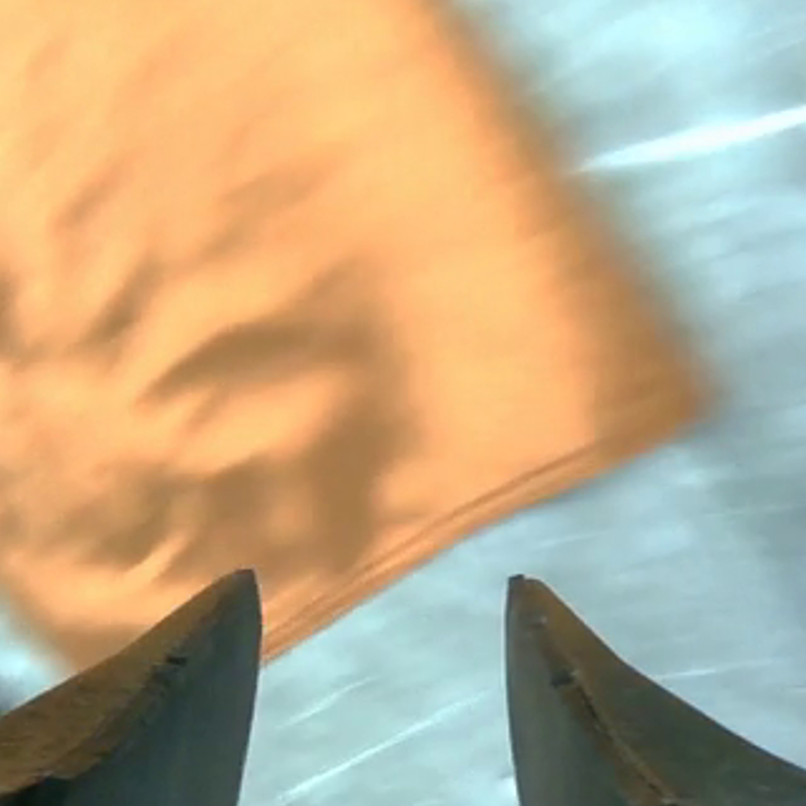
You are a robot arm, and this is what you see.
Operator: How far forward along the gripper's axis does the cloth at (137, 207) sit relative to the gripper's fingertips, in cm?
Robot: ~14.1 centimetres
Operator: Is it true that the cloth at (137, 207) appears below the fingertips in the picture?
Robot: no
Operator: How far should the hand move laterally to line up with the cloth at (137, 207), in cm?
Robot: 6.9 centimetres left
